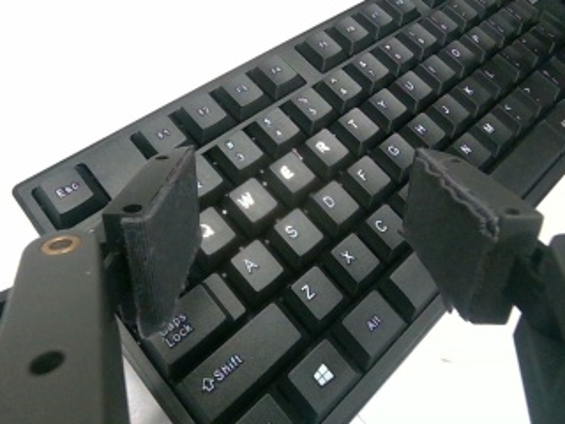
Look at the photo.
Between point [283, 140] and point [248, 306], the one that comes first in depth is point [248, 306].
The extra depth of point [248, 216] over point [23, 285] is 6.7 centimeters.
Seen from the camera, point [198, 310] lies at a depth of 11.7 centimeters.
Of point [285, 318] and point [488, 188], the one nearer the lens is point [488, 188].
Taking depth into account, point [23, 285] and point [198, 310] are 5.9 centimeters apart.
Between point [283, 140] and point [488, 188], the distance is 8.1 centimeters.
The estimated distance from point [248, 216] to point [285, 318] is 3.6 centimeters.
